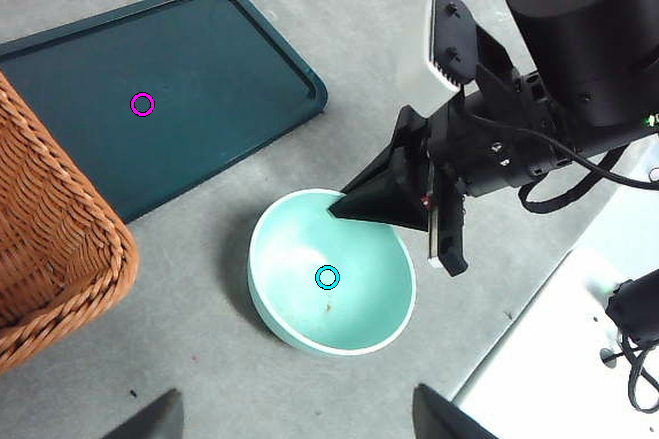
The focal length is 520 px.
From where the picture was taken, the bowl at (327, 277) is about 16 inches away.
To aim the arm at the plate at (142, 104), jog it 5 inches to the left and 2 inches up.
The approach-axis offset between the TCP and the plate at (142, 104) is 13 inches.
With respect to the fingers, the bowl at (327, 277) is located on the right.
